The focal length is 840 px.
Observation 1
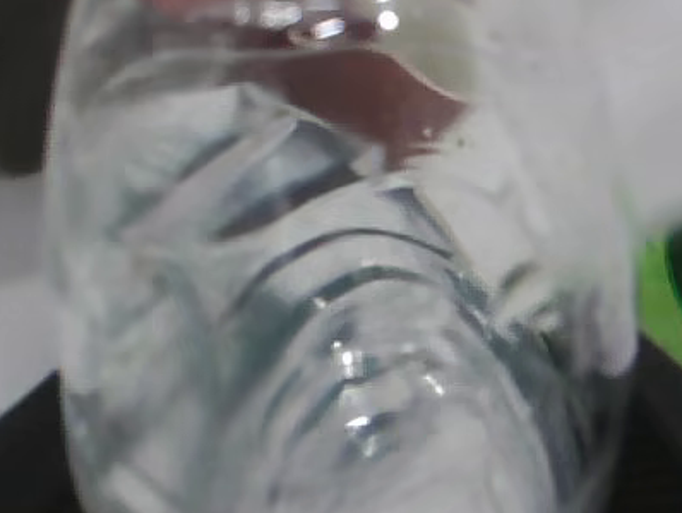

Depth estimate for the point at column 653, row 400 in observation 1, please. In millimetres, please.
88 mm.

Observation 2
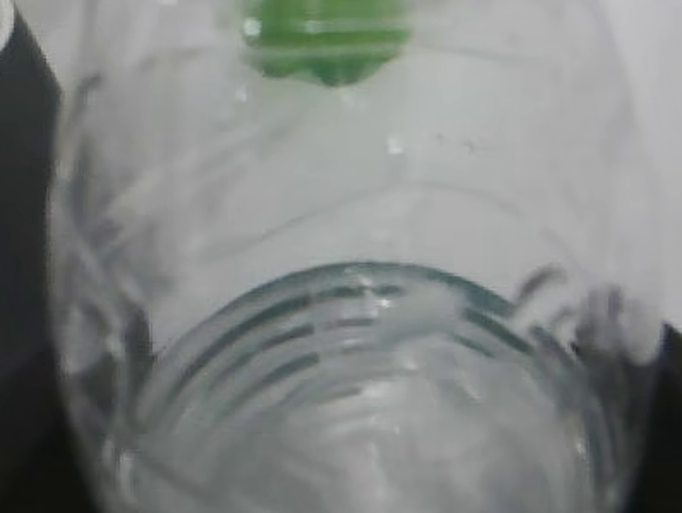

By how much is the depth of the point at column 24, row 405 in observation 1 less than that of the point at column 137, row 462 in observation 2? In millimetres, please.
27 mm.

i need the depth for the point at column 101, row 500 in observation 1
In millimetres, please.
93 mm.

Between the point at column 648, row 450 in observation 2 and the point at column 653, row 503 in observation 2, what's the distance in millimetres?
6 mm.

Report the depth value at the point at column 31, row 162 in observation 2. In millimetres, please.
157 mm.

